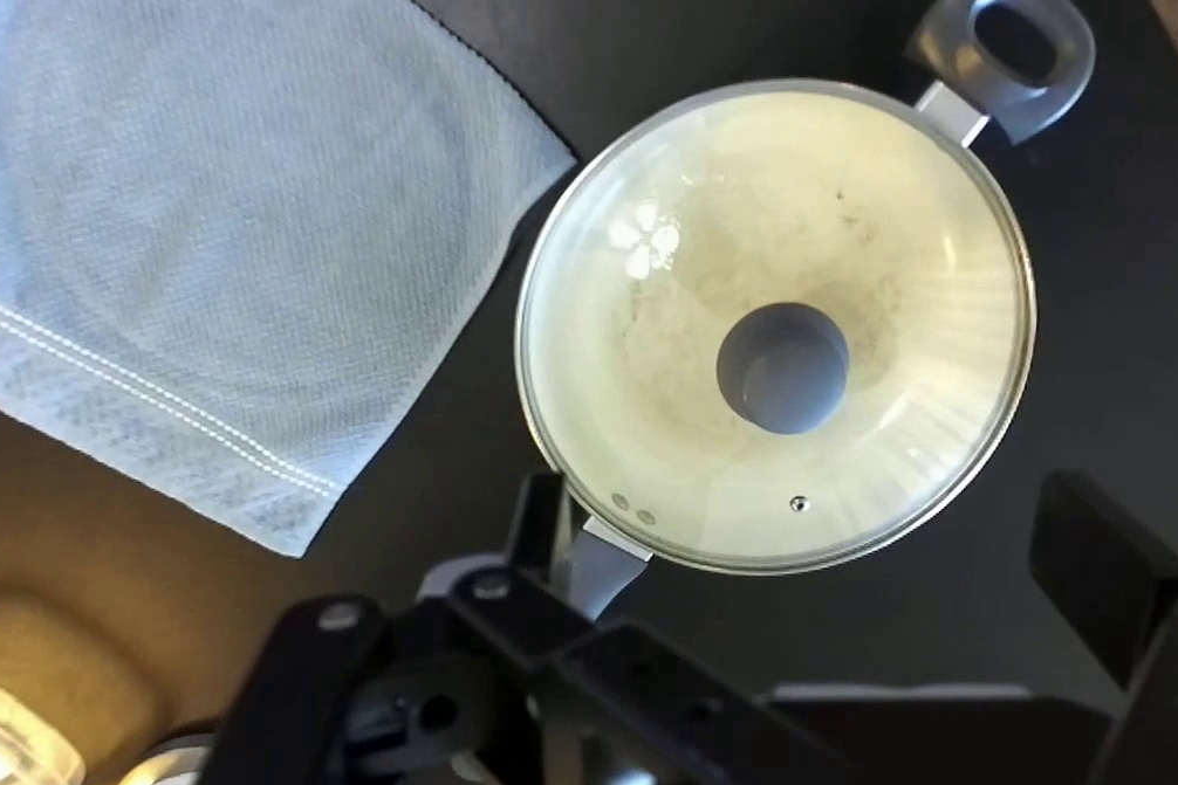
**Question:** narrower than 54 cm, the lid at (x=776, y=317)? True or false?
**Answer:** true

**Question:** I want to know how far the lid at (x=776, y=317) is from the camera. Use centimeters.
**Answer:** 41.0 cm

